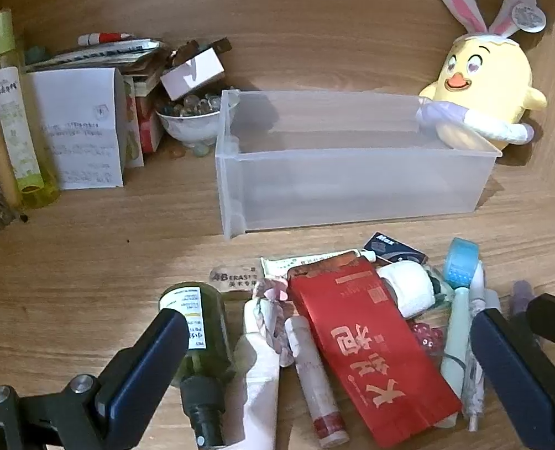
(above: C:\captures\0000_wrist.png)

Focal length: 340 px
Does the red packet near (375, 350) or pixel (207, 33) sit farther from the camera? pixel (207, 33)
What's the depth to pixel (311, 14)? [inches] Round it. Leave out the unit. 16
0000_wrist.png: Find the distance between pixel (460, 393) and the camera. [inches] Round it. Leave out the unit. 6
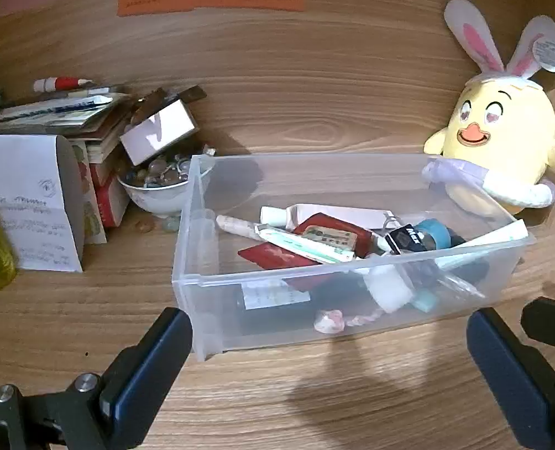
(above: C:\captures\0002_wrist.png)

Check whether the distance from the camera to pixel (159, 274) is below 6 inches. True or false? false
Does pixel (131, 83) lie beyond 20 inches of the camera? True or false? false
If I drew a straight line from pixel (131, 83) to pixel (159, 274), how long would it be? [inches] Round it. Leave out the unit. 9
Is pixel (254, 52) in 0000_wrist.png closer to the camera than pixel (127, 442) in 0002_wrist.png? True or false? false
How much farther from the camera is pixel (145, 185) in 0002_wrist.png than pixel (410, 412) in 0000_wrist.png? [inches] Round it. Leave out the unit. 7
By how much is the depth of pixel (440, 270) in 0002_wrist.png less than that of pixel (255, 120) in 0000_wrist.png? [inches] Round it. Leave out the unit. 7
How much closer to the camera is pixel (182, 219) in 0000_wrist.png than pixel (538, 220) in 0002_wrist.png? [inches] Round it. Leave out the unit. 2
